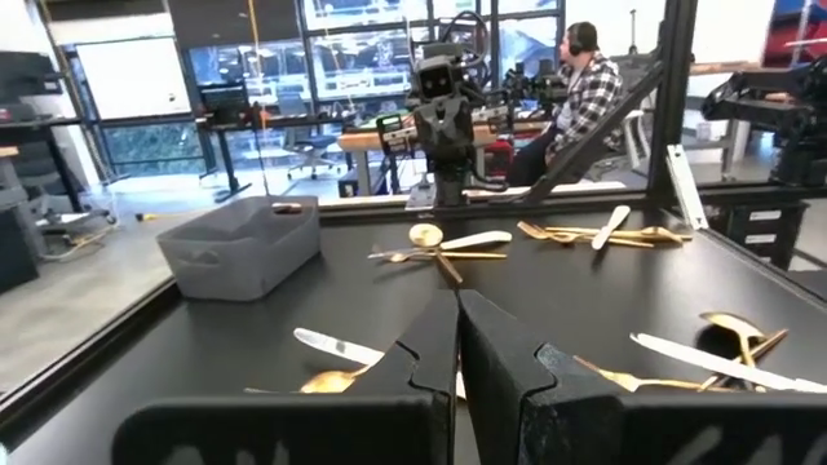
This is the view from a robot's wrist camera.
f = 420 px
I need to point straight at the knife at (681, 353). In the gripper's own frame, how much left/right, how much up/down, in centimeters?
right by 20.6cm, down by 15.1cm
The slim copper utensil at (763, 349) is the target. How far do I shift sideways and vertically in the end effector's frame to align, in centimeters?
right by 27.7cm, down by 15.1cm
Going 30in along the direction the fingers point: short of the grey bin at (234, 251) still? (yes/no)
no
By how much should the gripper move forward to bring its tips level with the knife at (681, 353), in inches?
about 7.5in
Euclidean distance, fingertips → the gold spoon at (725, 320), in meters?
about 0.369m
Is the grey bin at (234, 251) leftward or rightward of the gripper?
left
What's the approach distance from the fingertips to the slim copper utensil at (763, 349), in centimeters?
about 19.7cm
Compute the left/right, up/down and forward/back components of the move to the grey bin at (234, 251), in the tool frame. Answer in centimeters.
left by 22.3cm, down by 12.5cm, forward by 35.0cm
